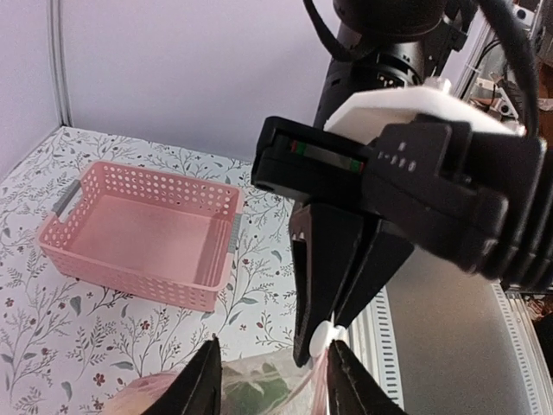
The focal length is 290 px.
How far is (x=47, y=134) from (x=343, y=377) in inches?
34.36

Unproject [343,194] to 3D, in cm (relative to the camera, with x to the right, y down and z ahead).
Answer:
(2.6, -0.4, 11.0)

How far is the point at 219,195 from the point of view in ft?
1.678

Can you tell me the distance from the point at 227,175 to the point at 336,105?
536mm

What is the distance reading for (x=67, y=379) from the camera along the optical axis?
0.901 feet

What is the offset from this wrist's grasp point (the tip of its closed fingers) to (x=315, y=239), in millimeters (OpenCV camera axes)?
(16, -38, 17)

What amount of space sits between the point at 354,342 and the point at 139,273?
333 mm

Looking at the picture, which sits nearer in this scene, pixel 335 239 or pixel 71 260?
pixel 335 239

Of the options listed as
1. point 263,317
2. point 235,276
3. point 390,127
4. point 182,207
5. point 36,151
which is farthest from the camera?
point 36,151

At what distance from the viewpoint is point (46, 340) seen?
0.982 feet

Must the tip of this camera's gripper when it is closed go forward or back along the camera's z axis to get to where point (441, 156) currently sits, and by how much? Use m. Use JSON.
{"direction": "back", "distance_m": 0.050}

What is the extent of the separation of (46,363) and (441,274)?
739 millimetres

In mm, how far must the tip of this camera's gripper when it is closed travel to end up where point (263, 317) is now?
351

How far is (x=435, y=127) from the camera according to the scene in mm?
47

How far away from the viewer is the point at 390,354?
40.8 cm

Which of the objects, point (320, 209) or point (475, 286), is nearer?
point (320, 209)

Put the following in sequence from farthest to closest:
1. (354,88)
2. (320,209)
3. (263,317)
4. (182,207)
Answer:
(182,207), (263,317), (354,88), (320,209)

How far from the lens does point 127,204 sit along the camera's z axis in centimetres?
51.8

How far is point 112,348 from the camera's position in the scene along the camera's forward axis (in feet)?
1.076

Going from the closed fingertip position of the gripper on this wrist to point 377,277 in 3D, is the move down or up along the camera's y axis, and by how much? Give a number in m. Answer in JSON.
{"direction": "up", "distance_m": 0.022}

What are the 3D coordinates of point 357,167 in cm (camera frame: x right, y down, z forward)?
(3.3, -1.4, 11.3)

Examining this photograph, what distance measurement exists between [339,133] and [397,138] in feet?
0.181

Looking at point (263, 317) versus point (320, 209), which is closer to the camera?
point (320, 209)

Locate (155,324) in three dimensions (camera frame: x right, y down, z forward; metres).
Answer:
(-0.169, 0.172, 0.372)

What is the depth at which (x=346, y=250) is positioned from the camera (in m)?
0.111

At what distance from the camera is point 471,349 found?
43.2 cm

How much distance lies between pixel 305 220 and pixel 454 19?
166 millimetres
